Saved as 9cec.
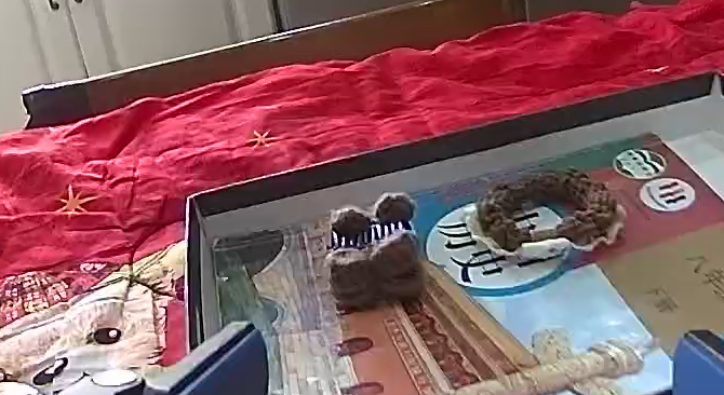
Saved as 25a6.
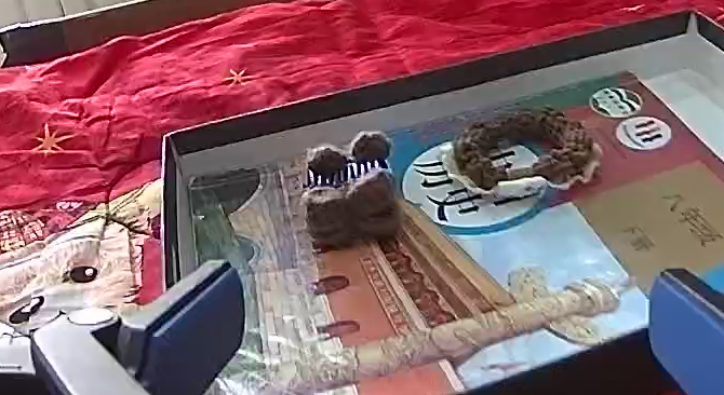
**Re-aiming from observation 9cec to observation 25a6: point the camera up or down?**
down

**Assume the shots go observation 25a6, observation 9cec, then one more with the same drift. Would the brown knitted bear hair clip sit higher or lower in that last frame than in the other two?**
lower

